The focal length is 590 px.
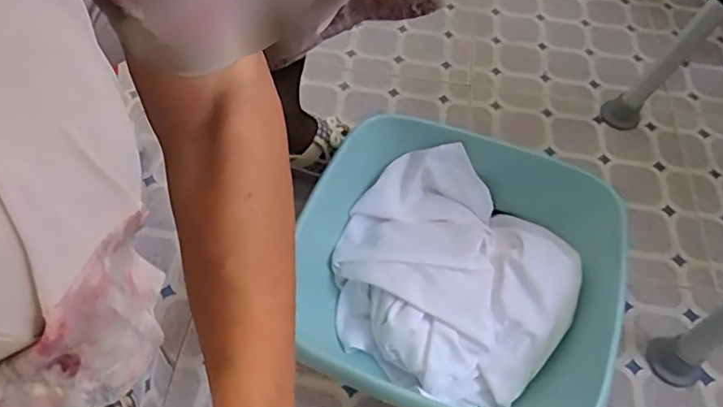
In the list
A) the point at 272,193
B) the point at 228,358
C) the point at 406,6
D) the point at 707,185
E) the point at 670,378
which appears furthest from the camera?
the point at 707,185

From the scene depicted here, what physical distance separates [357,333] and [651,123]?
56.7 cm

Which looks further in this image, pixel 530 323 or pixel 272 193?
pixel 530 323

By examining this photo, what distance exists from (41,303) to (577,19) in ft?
3.491

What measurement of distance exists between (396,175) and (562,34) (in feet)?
1.616

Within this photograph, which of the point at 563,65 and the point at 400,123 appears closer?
the point at 400,123

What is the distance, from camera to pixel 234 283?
0.311 meters

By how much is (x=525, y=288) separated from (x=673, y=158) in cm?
38.4

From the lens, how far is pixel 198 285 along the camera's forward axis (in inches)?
12.15

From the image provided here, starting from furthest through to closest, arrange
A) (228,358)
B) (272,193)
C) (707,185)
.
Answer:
1. (707,185)
2. (272,193)
3. (228,358)

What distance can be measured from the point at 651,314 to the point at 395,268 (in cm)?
32.1

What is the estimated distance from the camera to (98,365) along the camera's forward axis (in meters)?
0.199

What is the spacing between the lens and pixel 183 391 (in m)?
0.605

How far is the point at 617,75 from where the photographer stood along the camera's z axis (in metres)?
0.947

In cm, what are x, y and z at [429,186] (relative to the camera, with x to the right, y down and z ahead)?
(8.2, -2.1, 71.2)

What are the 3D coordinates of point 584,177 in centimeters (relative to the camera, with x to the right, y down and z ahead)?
(25.1, -2.9, 67.1)

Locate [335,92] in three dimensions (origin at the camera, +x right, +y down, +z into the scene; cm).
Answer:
(-4.0, -16.6, 87.6)

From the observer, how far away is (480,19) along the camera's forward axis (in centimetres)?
103.2

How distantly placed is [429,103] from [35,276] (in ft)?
2.488

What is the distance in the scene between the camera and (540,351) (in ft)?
1.975

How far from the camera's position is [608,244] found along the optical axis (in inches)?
24.67

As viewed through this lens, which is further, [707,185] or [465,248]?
[707,185]

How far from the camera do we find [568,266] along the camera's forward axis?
2.077 feet
